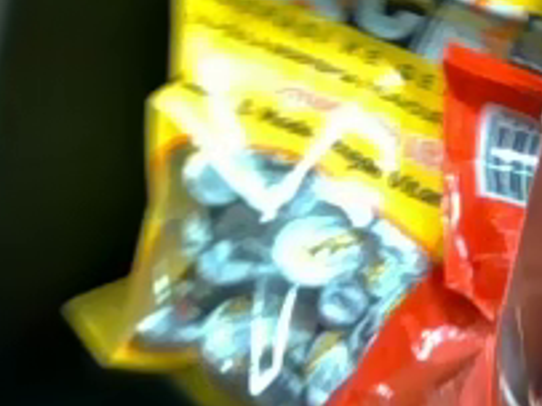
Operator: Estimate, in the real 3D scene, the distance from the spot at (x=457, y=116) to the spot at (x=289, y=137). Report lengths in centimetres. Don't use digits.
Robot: four centimetres
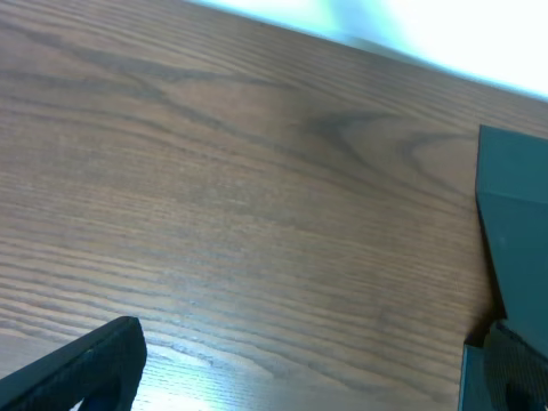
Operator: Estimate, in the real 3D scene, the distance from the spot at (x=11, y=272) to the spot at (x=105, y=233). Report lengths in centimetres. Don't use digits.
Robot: eight centimetres
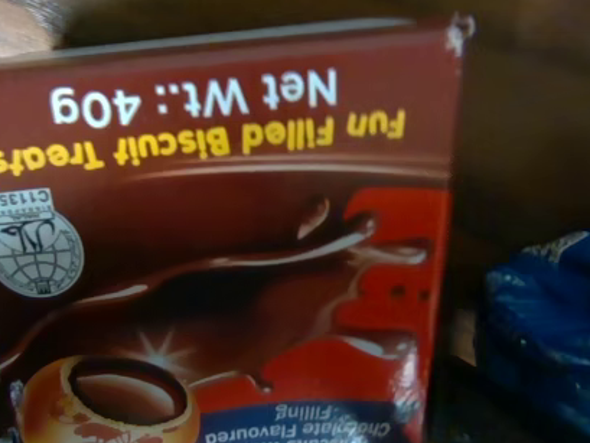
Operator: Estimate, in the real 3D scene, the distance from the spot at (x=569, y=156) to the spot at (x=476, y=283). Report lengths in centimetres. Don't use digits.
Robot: three centimetres
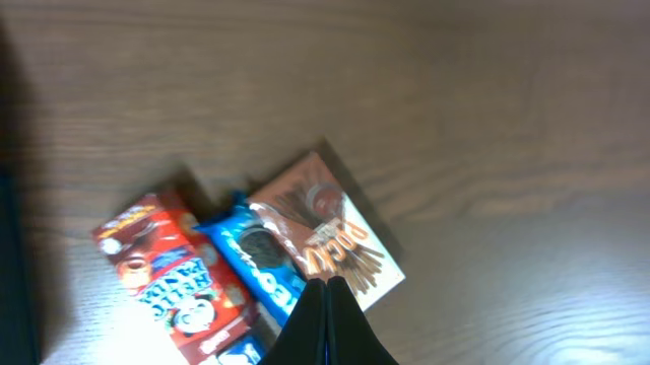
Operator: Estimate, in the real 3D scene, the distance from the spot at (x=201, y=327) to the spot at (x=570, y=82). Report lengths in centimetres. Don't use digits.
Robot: forty-four centimetres
